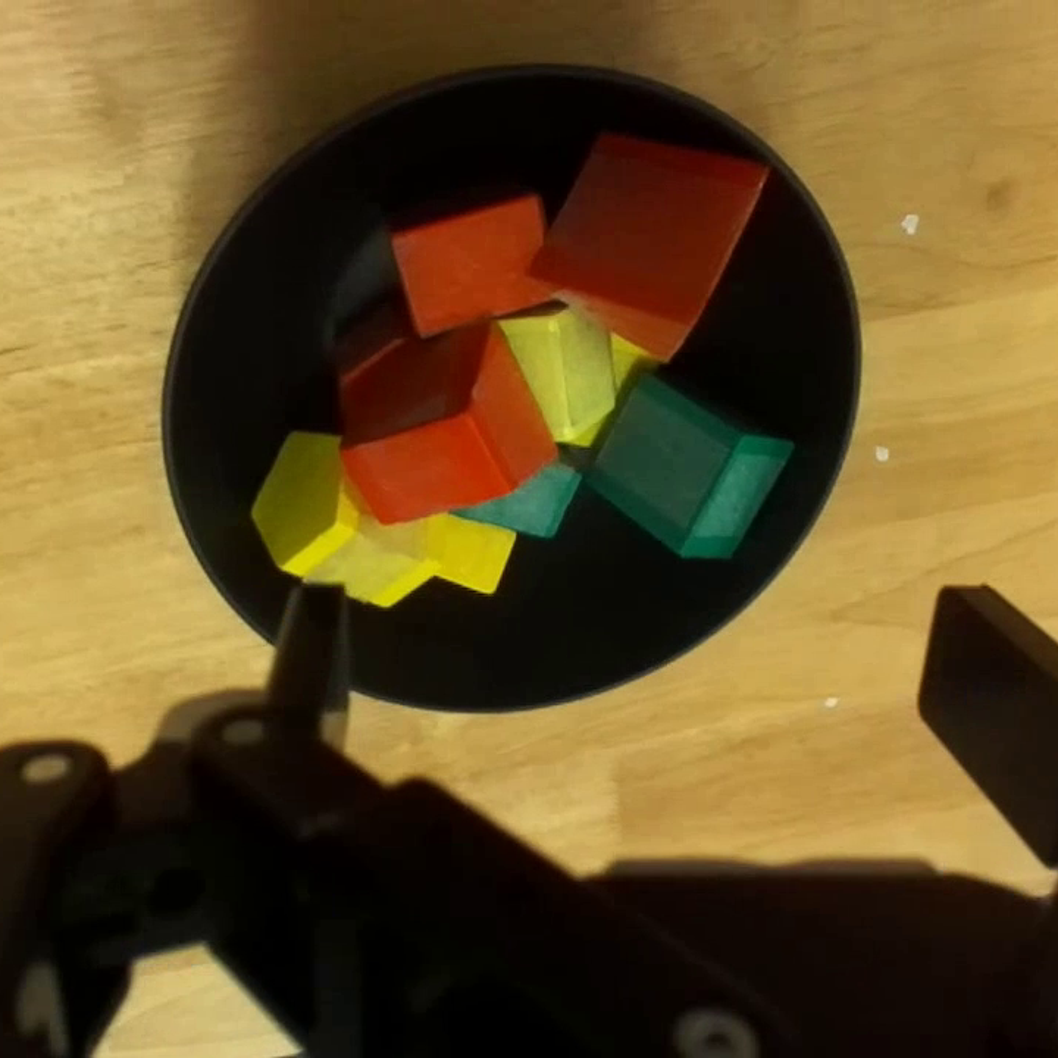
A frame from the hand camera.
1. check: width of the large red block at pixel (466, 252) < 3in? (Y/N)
Y
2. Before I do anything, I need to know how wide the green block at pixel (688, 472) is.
1.8in
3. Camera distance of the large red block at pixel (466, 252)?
10.3in
